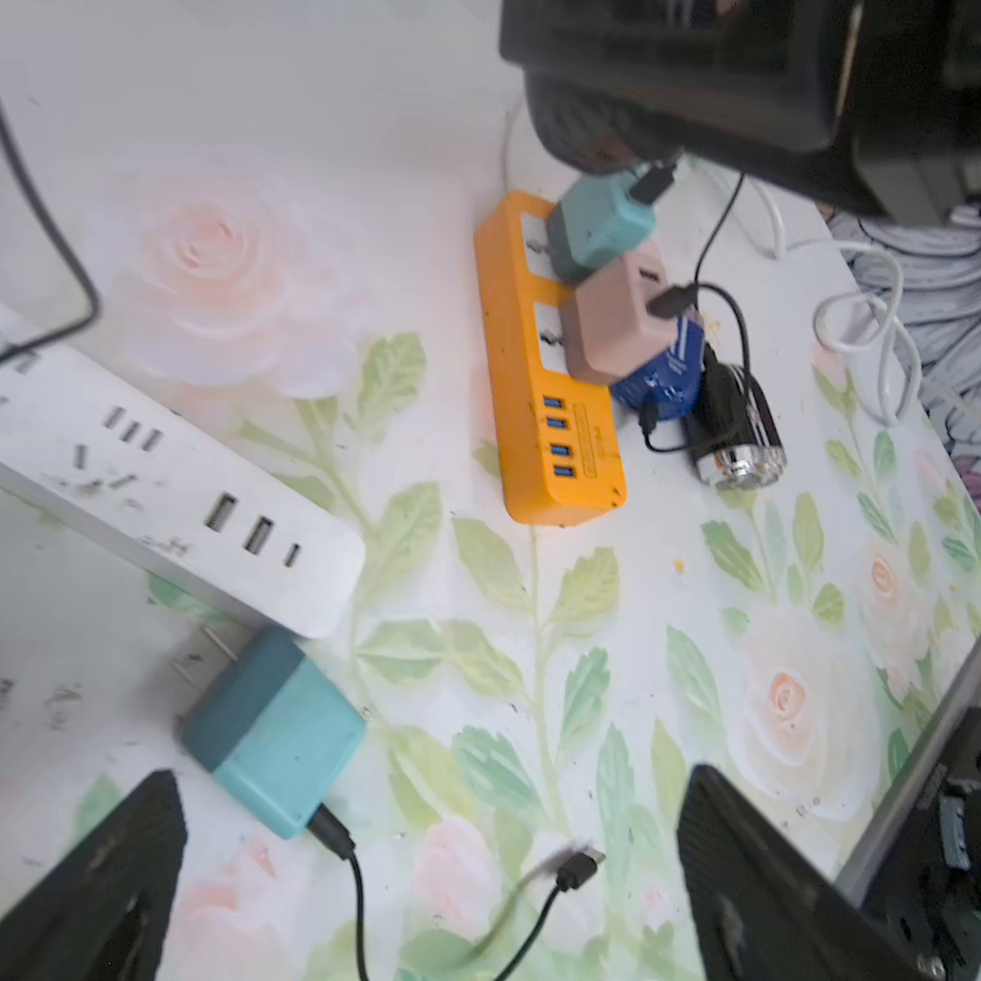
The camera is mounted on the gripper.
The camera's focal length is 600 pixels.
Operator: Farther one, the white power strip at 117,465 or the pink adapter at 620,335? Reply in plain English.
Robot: The pink adapter is deeper.
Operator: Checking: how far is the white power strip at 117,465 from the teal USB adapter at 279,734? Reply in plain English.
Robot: It's about 3.7 in.
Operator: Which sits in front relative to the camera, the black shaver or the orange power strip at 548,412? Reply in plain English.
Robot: The orange power strip sits closer.
